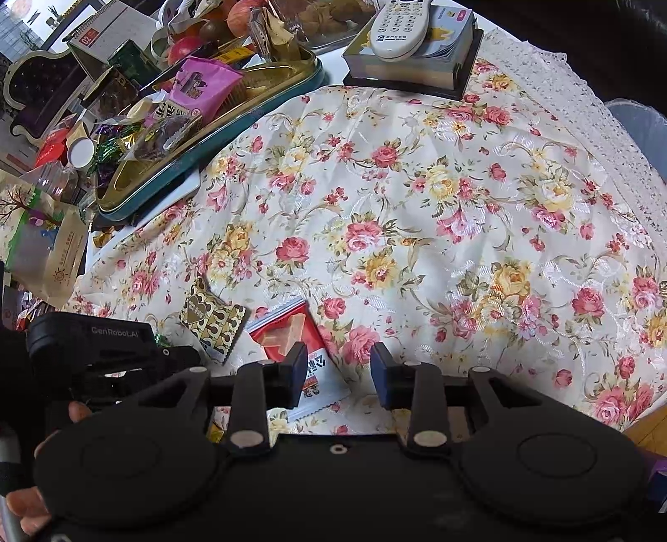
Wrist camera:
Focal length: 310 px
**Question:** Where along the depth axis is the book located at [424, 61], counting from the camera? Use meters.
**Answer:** Looks like 0.227m.

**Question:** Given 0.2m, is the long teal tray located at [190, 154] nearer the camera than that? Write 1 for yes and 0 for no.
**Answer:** 0

